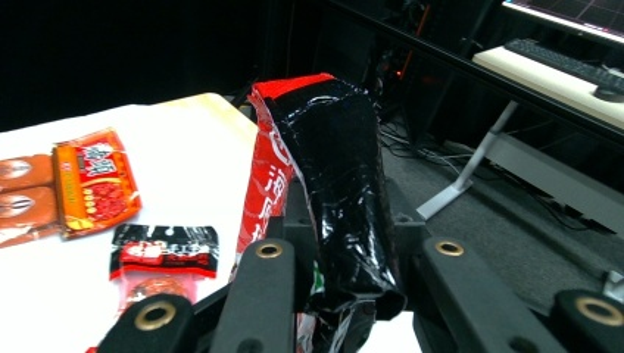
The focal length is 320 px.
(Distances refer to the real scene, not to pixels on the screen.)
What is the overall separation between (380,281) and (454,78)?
1545 mm

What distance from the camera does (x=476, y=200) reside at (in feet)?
5.568

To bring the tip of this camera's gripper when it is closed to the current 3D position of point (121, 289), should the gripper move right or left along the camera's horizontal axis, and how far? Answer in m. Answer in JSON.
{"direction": "left", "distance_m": 0.202}

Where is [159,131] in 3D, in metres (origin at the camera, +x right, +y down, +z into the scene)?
(-0.259, -0.079, 0.546)

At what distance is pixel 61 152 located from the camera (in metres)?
0.445

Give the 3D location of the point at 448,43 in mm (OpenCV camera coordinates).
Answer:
(647, -633, 1495)

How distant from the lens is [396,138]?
6.599 feet

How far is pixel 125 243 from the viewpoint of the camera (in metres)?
0.362

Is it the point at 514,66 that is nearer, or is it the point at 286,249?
the point at 286,249

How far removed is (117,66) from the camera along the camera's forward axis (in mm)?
1175

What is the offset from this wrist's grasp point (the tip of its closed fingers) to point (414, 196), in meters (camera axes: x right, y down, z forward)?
(0.520, 0.088, 1.519)

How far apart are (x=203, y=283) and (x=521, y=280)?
4.784 ft

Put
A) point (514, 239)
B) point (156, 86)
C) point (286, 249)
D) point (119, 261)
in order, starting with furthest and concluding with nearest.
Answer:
1. point (514, 239)
2. point (156, 86)
3. point (119, 261)
4. point (286, 249)

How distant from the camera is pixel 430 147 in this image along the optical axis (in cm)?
198.3

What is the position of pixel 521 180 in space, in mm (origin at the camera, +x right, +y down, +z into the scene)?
(1241, 15, 1866)

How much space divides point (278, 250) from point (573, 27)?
1.562 meters

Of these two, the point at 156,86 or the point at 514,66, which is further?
the point at 156,86

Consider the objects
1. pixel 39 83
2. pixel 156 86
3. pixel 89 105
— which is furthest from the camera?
pixel 156 86

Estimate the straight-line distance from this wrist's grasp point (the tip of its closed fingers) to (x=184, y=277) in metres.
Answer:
0.297

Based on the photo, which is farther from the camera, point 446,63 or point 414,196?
point 414,196

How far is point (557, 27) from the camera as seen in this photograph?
1.194 meters

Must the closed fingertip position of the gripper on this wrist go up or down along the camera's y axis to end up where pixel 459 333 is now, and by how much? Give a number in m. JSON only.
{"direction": "down", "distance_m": 0.019}

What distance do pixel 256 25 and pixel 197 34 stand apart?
0.955ft

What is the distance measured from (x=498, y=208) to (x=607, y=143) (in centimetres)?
96.3

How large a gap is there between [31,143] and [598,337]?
2.028 ft

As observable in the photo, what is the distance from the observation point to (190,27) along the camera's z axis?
128.3cm

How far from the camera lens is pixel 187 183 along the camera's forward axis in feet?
1.551
